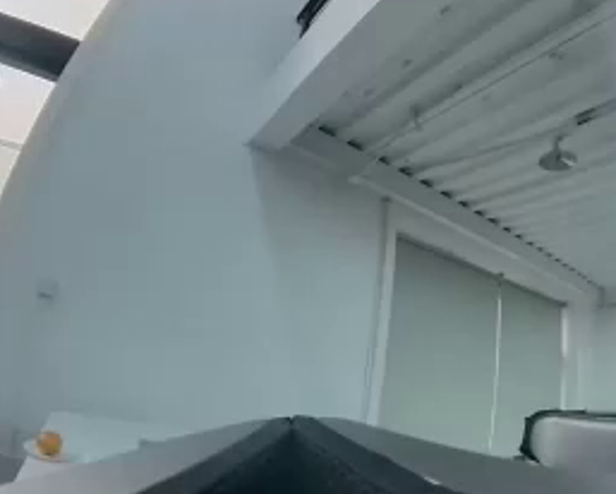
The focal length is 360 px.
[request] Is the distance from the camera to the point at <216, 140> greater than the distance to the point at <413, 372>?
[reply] No.
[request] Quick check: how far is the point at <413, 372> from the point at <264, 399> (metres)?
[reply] Best guess: 1.39 metres.
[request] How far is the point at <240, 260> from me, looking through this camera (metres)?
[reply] 1.99 metres.
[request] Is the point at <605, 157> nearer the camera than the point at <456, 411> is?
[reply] Yes.
